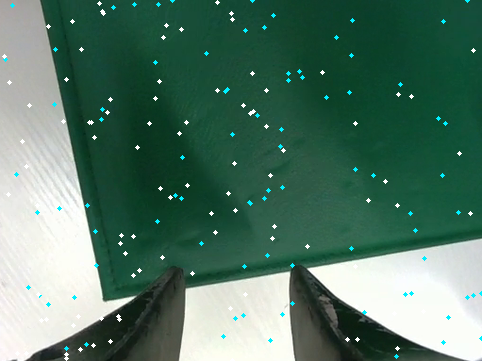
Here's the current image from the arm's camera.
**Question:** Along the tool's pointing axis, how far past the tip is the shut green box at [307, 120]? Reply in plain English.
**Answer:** I'd say 6 centimeters.

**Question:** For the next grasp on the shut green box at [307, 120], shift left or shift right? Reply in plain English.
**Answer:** Easy: right.

